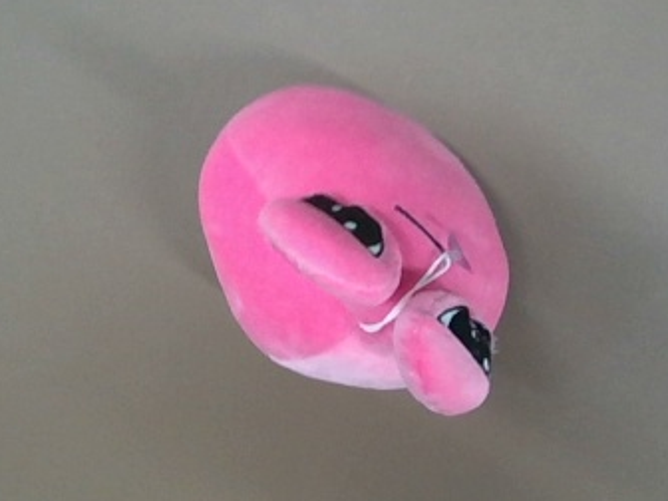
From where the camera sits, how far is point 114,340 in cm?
53.2

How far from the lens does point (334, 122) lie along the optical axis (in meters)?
0.386

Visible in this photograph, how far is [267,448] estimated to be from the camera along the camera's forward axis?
1.787 ft

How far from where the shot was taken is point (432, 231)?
0.365 meters

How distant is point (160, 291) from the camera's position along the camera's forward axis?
518mm

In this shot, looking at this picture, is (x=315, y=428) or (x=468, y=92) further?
(x=315, y=428)

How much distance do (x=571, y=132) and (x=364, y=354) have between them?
199 mm

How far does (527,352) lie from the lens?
1.647 feet

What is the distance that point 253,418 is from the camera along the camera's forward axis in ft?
1.767

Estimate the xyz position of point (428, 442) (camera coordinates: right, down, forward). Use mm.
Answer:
(66, 134, 530)

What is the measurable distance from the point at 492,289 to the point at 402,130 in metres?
0.096

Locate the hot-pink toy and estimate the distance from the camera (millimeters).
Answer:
(352, 255), 303 millimeters

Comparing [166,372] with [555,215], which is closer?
[555,215]

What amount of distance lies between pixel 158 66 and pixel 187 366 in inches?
7.77

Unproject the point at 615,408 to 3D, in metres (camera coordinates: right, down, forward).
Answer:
(0.192, 0.108, 0.507)

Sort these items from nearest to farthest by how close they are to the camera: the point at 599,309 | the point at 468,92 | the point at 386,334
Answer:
1. the point at 386,334
2. the point at 468,92
3. the point at 599,309

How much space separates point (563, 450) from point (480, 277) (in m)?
0.206

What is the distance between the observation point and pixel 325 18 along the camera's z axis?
1.491 feet
